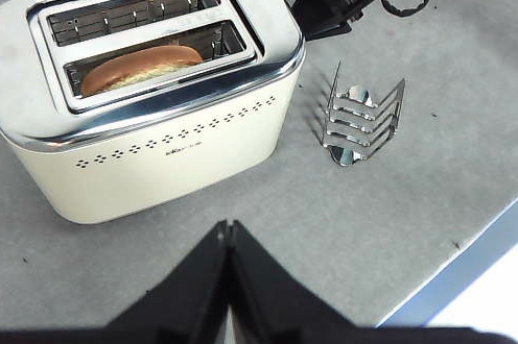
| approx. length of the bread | 9.0 cm |
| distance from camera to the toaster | 35.5 cm |
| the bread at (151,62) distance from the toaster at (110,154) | 7.6 cm |
